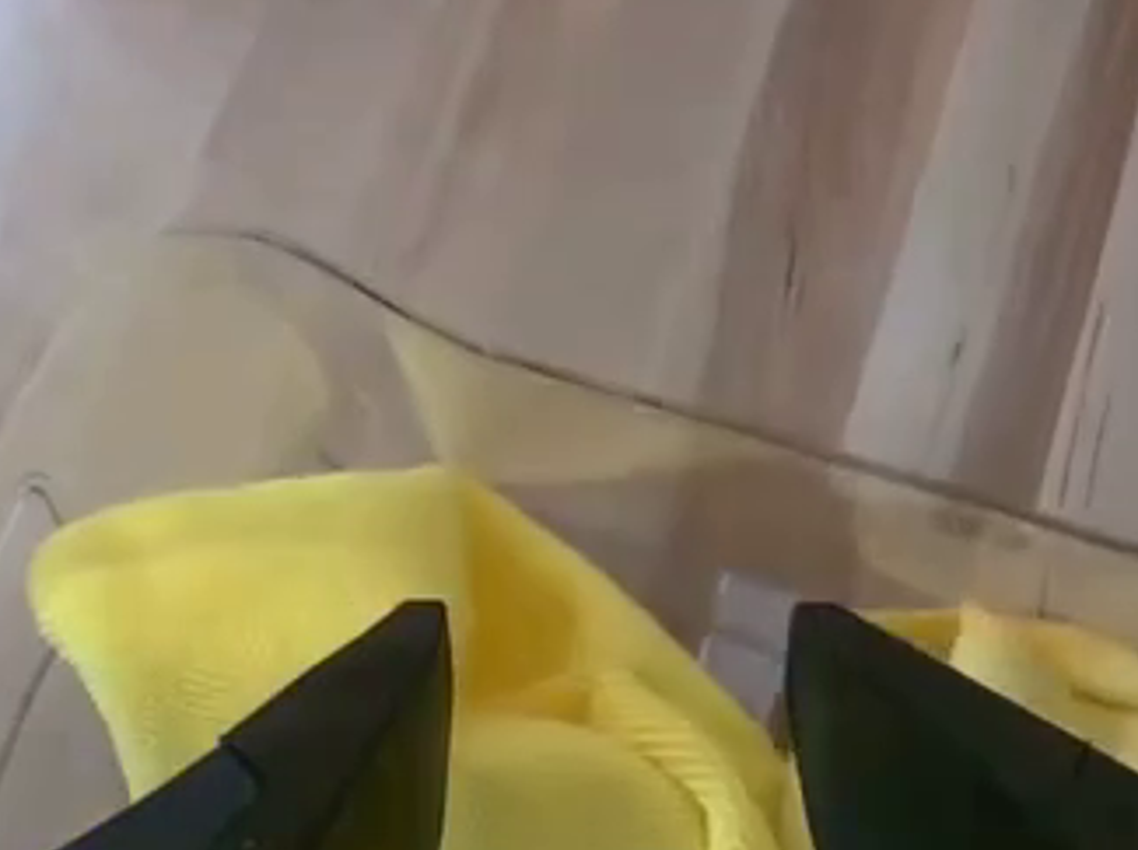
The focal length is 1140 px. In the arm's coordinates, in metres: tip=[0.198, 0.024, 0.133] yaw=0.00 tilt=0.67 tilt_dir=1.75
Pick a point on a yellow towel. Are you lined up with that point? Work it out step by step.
Yellow towel: pixel (558, 771)
Spot straight below the gripper: (664, 730)
Error right in the picture ~ -0.017 m
Error up in the picture ~ -0.007 m
Picture right, in the arm's axes = (cos(yaw), sin(yaw)) = (cos(0.00), sin(0.00)) = (1.000, 0.000)
Picture up, in the arm's axes = (-sin(yaw), cos(yaw)) = (0.000, 1.000)
Move = error right * picture right + error up * picture up = -0.017 * (1.000, 0.000) + (-0.007) * (0.000, 1.000) = (-0.017, -0.007) m
Target = tip + move = (0.198, 0.024) + (-0.017, -0.007) = (0.181, 0.017) m
Distance to move = sqrt((-0.017)**2 + (-0.007)**2) = 0.018 m
Lined up (within 0.02 m)? 0.018 < 0.02, so yes
